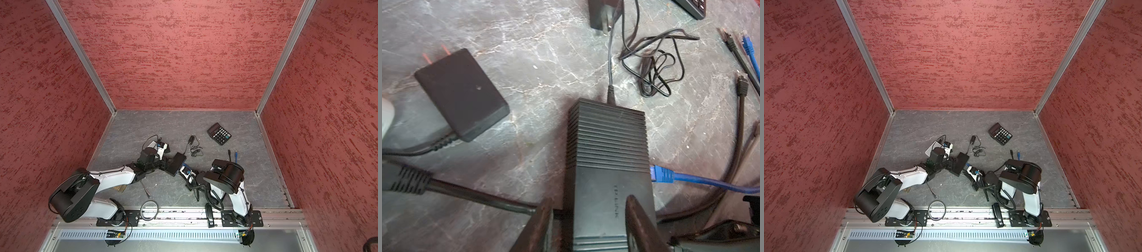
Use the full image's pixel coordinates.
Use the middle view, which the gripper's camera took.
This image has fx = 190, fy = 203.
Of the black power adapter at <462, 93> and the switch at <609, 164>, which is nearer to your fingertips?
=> The switch
